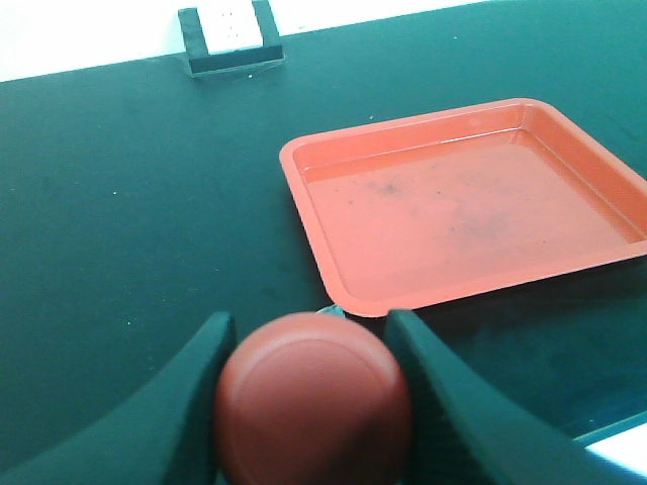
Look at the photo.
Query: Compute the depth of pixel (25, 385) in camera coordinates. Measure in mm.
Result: Around 392 mm.
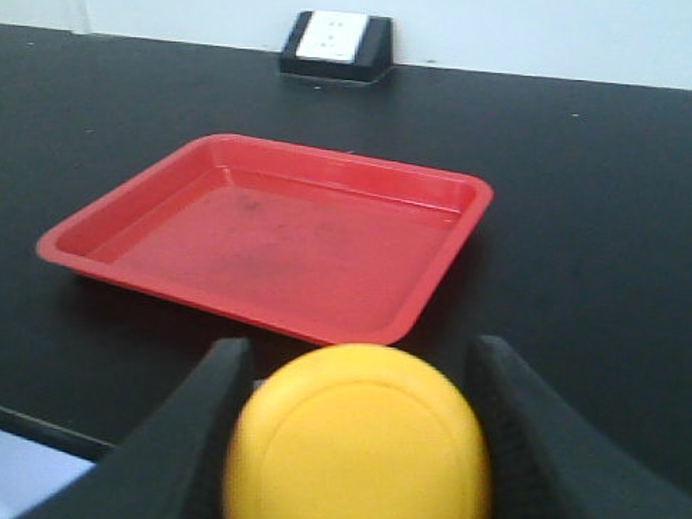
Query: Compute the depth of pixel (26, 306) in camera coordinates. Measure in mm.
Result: Around 583 mm.
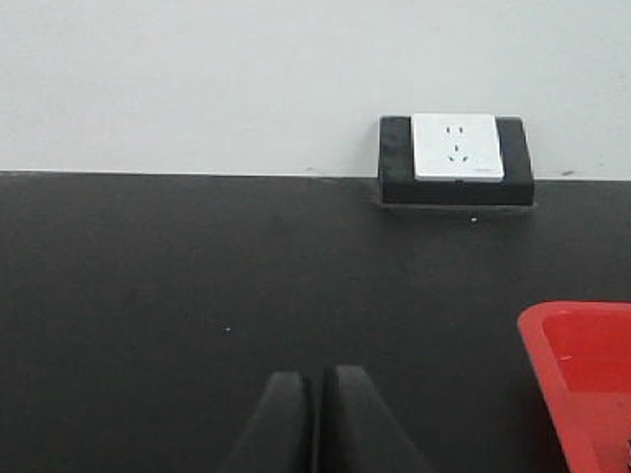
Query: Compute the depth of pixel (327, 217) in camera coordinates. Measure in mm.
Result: Around 762 mm.
